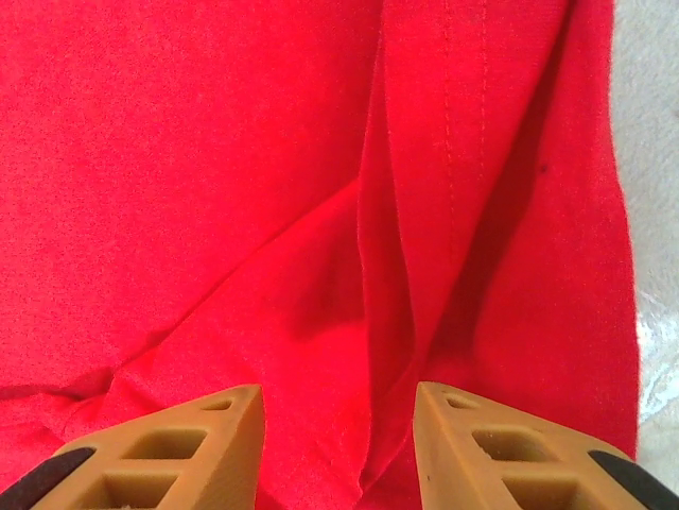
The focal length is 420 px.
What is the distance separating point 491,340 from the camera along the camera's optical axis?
0.11 m

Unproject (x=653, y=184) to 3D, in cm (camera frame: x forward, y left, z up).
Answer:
(9.7, -7.4, 1.6)

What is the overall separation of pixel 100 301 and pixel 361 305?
0.10 meters

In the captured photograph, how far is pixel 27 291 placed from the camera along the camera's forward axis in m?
0.16

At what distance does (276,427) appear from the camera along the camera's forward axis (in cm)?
14.0

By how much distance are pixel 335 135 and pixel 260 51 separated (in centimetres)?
3.0

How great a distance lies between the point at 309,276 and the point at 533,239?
62 millimetres

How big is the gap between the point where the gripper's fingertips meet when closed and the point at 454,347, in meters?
0.04

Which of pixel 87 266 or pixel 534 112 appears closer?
pixel 534 112

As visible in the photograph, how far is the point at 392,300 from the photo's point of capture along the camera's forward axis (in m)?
0.12

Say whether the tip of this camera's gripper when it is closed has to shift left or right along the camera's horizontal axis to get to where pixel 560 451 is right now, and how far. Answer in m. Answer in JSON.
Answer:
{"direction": "right", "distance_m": 0.034}

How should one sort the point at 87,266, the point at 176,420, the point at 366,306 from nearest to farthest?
the point at 176,420, the point at 366,306, the point at 87,266

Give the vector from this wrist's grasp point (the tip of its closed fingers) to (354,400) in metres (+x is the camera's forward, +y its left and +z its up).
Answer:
(0.035, -0.005, -0.012)

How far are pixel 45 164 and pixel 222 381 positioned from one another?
9.5 centimetres

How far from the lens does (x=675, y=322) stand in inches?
4.07

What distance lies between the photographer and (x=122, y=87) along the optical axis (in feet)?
0.41

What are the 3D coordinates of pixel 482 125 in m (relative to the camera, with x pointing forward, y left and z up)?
(0.100, -0.035, 0.030)

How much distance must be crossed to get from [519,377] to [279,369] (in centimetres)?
7.1

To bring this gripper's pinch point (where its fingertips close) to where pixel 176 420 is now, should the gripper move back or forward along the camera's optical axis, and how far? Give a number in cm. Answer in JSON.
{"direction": "back", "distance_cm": 2.0}

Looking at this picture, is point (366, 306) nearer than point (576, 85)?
No

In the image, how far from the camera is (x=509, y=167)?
102 millimetres

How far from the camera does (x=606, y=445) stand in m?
0.07

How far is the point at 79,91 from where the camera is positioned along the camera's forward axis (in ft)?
0.42

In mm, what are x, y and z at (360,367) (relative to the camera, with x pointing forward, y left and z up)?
(127, -7, -35)

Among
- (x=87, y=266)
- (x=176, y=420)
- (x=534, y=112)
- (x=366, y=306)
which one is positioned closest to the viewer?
(x=176, y=420)

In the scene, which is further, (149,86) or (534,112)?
(149,86)

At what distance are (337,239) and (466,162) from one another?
0.04 meters
